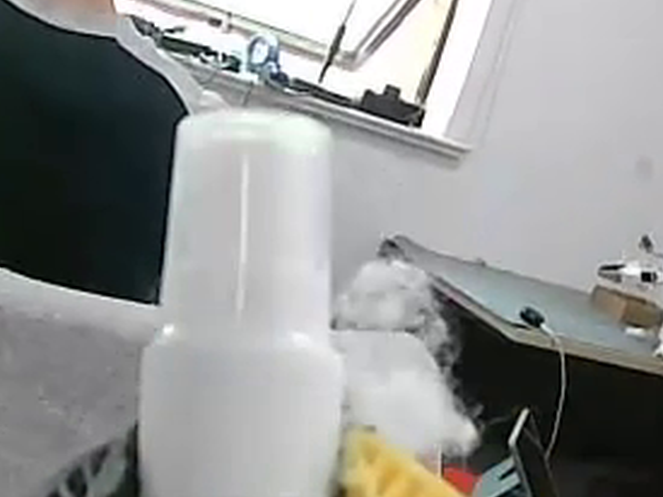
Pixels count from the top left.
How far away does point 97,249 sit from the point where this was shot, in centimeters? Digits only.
78.6
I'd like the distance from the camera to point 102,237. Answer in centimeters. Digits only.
78.5
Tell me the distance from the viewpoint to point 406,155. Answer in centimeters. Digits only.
249.8
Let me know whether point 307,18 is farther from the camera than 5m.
no
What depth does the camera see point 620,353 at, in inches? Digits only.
69.1
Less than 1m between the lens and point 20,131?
yes
